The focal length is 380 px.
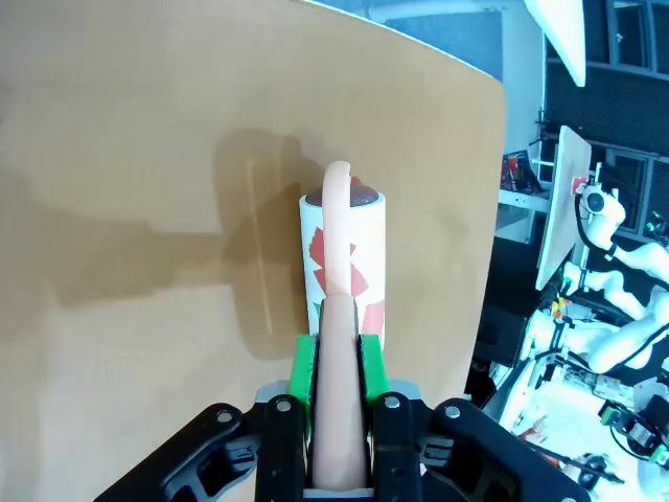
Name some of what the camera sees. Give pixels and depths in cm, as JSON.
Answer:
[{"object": "lint roller", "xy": [344, 252], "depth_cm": 15.7}]

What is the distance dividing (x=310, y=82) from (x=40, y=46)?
138 mm

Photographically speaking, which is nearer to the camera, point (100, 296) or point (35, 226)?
point (35, 226)

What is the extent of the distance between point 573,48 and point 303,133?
657 mm

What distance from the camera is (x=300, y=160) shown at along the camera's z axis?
200 millimetres

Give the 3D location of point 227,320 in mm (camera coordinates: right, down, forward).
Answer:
(-55, 33, 190)

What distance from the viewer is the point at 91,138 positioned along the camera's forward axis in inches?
4.67

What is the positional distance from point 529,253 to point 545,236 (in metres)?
0.702

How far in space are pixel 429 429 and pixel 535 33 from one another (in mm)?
4213

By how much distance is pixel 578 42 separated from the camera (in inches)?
23.04

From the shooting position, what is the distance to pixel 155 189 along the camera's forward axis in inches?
5.70

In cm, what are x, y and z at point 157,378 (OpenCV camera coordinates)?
(-8.6, 5.9, 16.5)

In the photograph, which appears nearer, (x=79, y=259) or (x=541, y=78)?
(x=79, y=259)

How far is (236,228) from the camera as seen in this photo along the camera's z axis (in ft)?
0.594

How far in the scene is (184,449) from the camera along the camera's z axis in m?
0.085

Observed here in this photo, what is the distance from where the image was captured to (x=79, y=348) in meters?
0.132

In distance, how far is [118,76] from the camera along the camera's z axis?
0.119 m

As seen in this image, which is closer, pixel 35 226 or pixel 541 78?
pixel 35 226
